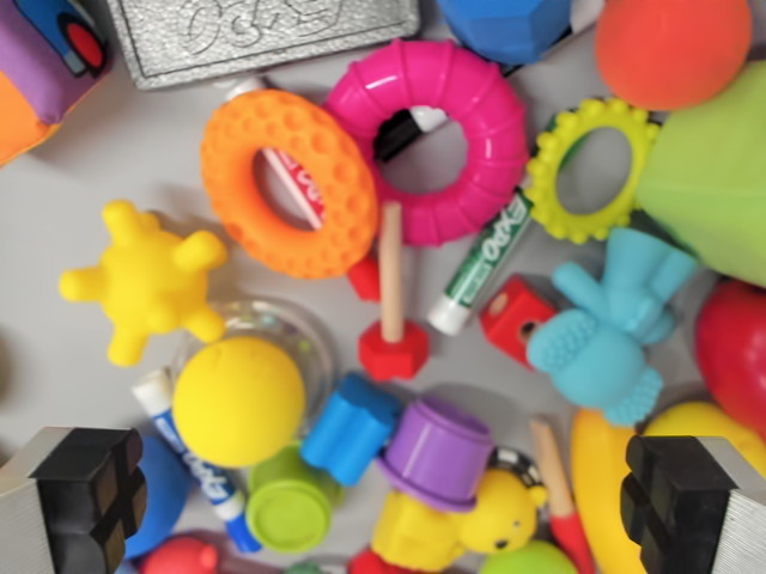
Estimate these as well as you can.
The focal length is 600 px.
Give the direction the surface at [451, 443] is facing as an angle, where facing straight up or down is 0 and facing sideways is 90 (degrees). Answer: 22°
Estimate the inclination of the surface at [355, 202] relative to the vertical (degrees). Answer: 73°
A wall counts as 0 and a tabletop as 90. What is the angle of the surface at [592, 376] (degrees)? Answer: 84°
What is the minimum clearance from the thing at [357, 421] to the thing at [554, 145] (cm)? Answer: 11.8 cm
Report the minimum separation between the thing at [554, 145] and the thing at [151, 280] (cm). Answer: 14.0 cm
